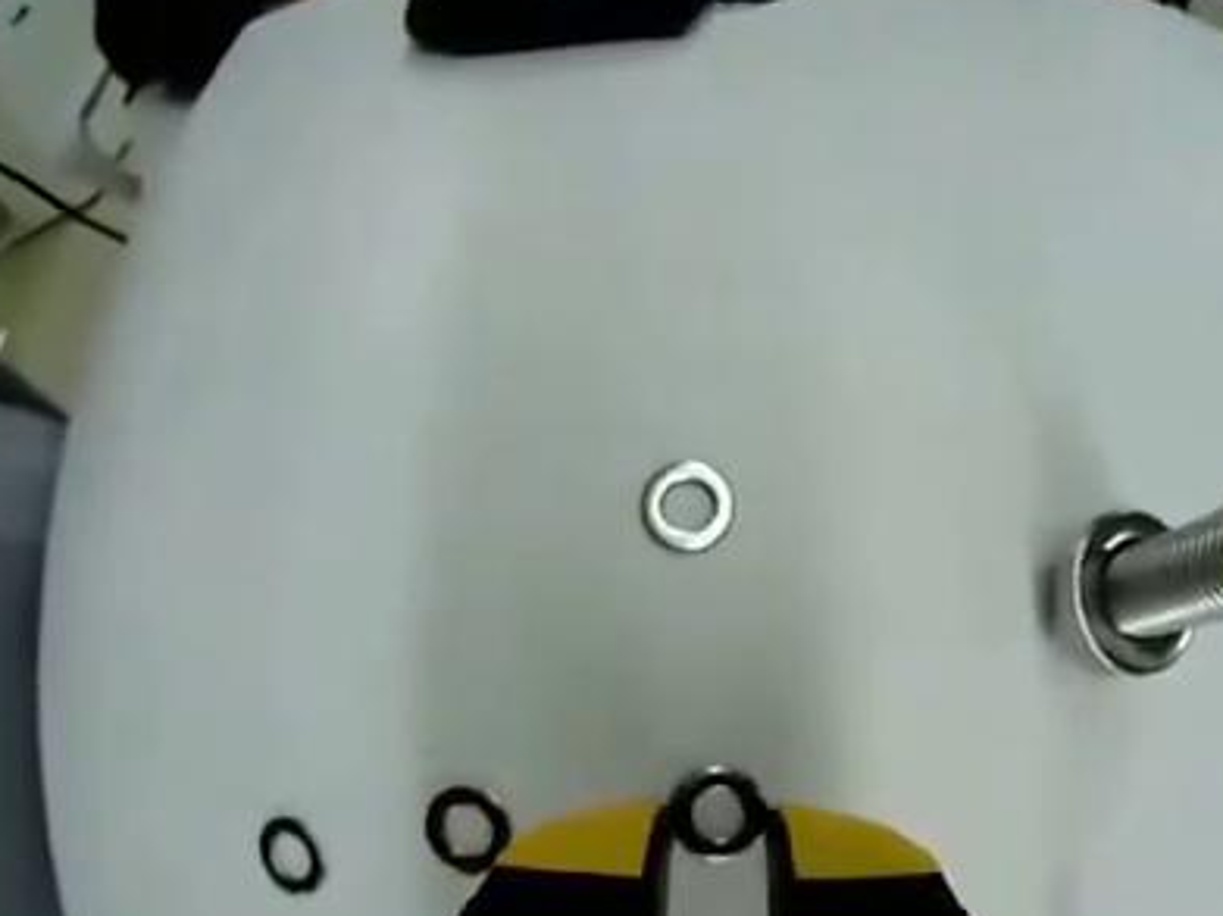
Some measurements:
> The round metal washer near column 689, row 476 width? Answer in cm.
1.8 centimetres.
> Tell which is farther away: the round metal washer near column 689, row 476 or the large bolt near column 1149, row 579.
The round metal washer.
